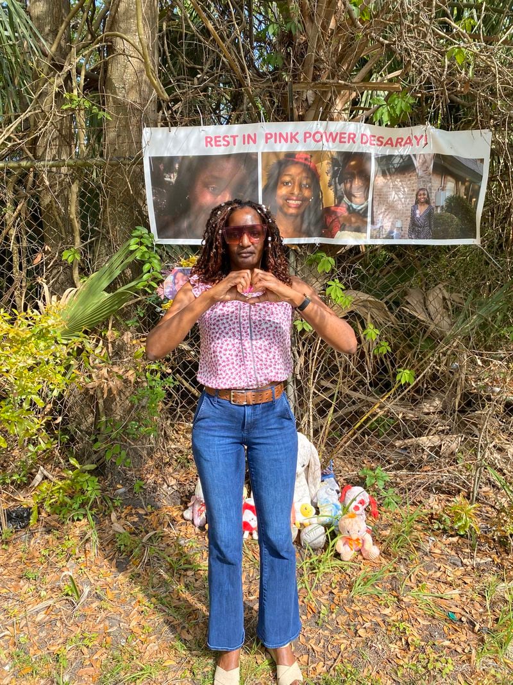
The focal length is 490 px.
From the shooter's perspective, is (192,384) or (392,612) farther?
(192,384)

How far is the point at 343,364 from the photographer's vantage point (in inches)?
129

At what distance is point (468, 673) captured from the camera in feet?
6.98

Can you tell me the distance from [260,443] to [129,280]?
1.73 m

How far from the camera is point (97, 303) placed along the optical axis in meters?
2.72

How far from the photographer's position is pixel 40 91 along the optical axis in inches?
113

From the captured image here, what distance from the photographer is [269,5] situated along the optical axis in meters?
2.94

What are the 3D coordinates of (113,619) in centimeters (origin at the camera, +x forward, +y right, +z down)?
(240, -70, 136)

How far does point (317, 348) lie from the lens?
316cm

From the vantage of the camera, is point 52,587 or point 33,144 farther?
point 33,144

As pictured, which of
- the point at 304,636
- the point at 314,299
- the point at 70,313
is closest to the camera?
the point at 314,299

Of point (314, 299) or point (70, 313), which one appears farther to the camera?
point (70, 313)

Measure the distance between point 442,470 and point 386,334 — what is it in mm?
1007

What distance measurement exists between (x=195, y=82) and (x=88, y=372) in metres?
1.94

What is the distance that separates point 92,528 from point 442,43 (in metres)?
3.42

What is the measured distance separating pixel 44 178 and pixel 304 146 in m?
1.59

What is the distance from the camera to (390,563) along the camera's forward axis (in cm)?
270

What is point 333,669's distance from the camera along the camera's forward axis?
213 centimetres

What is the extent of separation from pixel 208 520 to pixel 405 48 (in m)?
2.62

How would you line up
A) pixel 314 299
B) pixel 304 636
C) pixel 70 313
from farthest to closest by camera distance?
1. pixel 70 313
2. pixel 304 636
3. pixel 314 299

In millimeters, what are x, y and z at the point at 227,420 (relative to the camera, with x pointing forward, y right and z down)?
(1860, -109, 299)

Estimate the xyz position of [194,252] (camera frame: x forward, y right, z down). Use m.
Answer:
(3.15, -0.40, -0.58)

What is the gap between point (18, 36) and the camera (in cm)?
315
